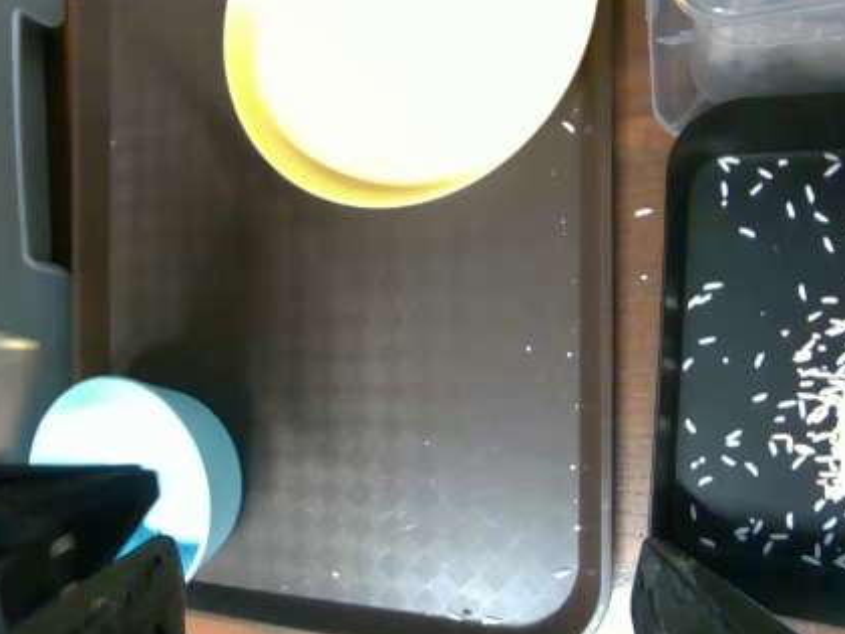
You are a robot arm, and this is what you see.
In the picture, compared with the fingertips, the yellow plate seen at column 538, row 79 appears higher.
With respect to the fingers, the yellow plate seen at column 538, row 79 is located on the right.
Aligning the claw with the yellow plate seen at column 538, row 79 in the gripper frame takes 2.3 inches to the right and 2.5 inches up.
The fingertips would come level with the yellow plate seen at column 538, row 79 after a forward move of 9.6 inches.
